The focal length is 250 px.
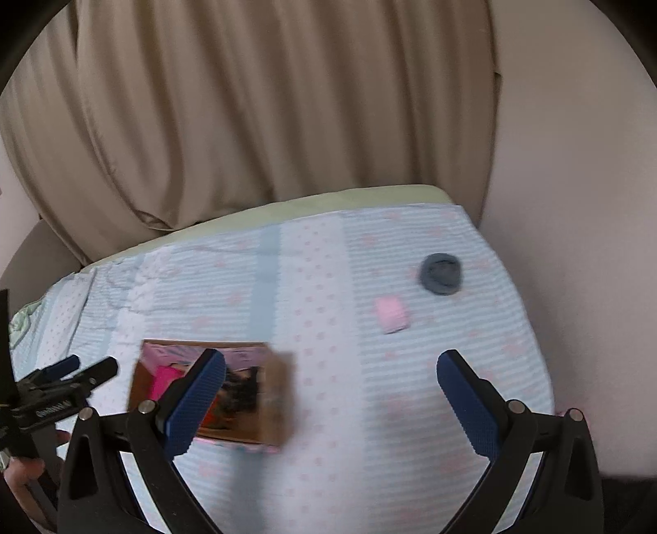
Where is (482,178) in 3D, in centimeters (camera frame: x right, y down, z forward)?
(52.2, -34.6, 69.3)

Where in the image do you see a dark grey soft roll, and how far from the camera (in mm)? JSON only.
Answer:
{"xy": [441, 273], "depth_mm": 464}

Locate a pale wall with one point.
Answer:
[575,206]

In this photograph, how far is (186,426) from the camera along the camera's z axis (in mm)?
67

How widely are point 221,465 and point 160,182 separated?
0.881 metres

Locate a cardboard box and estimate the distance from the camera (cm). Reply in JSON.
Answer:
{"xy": [279, 394], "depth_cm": 41.0}

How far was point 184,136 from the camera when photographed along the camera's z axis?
24.96 inches

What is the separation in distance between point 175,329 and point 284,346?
322 mm

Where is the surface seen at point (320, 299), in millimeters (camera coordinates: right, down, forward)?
(-20, 42, 560)

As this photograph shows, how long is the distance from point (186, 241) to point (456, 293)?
0.864 m

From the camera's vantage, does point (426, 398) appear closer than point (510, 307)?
Yes

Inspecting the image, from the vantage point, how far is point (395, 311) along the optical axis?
17.78 inches

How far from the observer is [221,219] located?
0.859 metres

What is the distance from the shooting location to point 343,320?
1.694 feet

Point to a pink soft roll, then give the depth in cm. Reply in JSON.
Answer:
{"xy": [391, 315], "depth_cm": 45.1}

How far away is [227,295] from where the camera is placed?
0.614 m

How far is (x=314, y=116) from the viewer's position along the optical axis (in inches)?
26.06

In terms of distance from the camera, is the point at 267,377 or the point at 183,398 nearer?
the point at 183,398

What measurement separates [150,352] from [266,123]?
0.710 metres

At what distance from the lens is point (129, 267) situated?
793 mm

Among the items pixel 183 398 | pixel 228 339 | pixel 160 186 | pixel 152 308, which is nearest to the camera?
pixel 183 398
